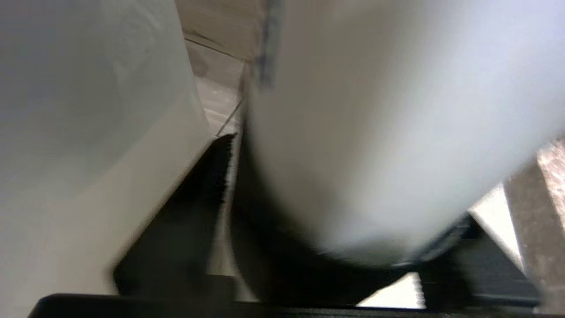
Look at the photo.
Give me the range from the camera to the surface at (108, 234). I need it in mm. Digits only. 155
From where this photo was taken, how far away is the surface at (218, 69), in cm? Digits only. 39.2
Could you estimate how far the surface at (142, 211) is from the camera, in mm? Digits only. 181
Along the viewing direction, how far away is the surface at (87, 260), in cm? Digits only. 14.4
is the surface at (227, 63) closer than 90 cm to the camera Yes
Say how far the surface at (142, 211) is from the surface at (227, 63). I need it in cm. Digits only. 28.0
